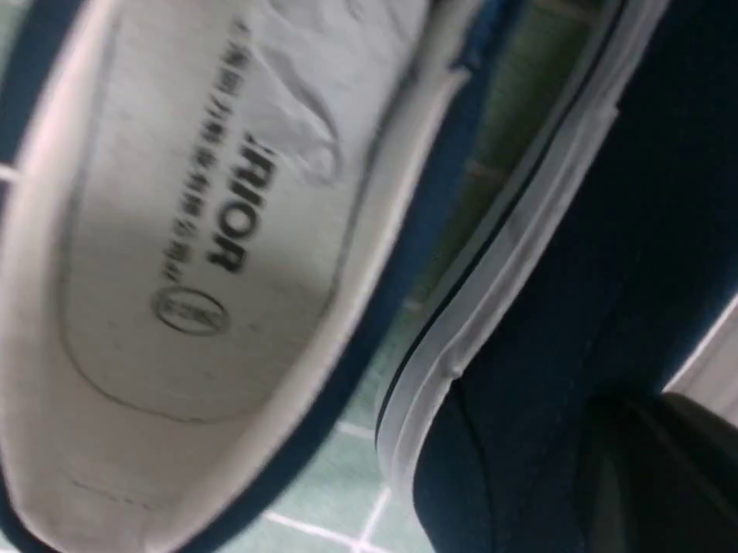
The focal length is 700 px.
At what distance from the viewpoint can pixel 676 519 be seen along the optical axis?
8.4 centimetres

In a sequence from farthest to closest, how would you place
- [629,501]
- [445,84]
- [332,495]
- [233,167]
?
[332,495] > [233,167] > [445,84] > [629,501]

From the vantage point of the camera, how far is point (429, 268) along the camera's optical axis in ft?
0.588

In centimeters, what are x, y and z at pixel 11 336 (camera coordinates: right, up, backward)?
(-5.8, -1.0, -11.3)

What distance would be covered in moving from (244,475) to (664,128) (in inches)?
3.83

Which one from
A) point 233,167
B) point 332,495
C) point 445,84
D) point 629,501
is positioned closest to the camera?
point 629,501

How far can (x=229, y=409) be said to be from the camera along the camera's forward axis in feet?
0.562

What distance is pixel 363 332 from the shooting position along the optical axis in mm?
120

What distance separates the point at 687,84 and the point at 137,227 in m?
0.116

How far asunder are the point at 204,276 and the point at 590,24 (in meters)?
0.106

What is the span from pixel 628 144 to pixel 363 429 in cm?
10.8

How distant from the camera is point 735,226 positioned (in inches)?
4.87

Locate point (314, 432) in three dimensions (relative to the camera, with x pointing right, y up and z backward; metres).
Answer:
(-0.010, -0.028, -0.124)

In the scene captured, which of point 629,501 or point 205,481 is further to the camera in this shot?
point 205,481

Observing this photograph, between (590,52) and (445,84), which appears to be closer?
(445,84)

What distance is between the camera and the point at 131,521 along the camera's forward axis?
0.124m

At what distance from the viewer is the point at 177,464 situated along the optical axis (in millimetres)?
147

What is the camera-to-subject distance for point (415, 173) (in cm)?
11.2

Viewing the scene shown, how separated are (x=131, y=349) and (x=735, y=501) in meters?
0.130

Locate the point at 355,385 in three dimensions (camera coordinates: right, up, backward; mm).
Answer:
(-2, -20, -125)

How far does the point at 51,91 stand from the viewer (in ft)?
0.336

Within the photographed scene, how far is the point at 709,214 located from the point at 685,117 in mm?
18

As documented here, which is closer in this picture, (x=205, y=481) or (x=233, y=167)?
(x=205, y=481)
